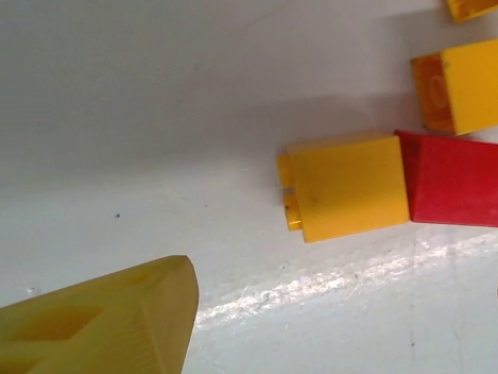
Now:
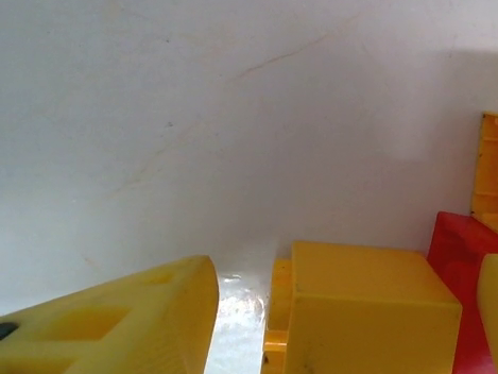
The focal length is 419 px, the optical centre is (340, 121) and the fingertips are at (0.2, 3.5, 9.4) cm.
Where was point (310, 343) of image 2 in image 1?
[311, 184]
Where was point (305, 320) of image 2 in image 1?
[303, 166]
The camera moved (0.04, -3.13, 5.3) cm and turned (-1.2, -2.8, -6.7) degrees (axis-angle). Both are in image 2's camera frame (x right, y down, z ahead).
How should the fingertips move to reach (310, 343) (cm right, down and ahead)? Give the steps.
In image 1: (311, 184)
Lens distortion: small
Without the rotation = (311, 184) rotated by (1.2, 2.8, 6.7) degrees = (325, 172)
Shift in y = 172 - 343 = -171 px
Pixels from centre = 172 - 121 = 51 px
Depth = (focal length * move down - pixels from centre * move ahead) / shift = (419 * (-3.13) - 51 * 5.3) / (-171) = (-1311.47 - 270.3) / (-171) = -1581.77 / (-171) = 9.3 cm
Right of the camera = (x - centre x) * depth / focal length = (310 - 340) * 9.3 / 419 = -0.7 cm
Down from the camera = (y - centre y) * depth / focal length = (343 - 121) * 9.3 / 419 = 4.9 cm
Offset = (right, down, depth) - fingertips = (-0.7, 4.9, 9.3) - (0.2, 3.5, 9.4) = (-0.9, 1.4, -0.1) cm
Is that point where the fingertips would close? maybe
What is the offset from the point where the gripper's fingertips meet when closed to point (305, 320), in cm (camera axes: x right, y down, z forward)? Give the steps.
In image 1: (303, 166)
Lens distortion: small
Without the rotation = (303, 166) rotated by (1.2, 2.8, 6.7) degrees = (319, 154)
Shift in y = 154 - 320 = -166 px
Pixels from centre = 154 - 121 = 33 px
Depth = (focal length * move down - pixels from centre * move ahead) / shift = (419 * (-3.13) - 33 * 5.3) / (-166) = (-1311.47 - 174.9) / (-166) = -1486.37 / (-166) = 9.0 cm
Right of the camera = (x - centre x) * depth / focal length = (305 - 340) * 9.0 / 419 = -0.8 cm
Down from the camera = (y - centre y) * depth / focal length = (320 - 121) * 9.0 / 419 = 4.3 cm
Offset = (right, down, depth) - fingertips = (-0.8, 4.3, 9.0) - (0.2, 3.5, 9.4) = (-1.0, 0.8, -0.4) cm
Is that point where the fingertips would close? yes
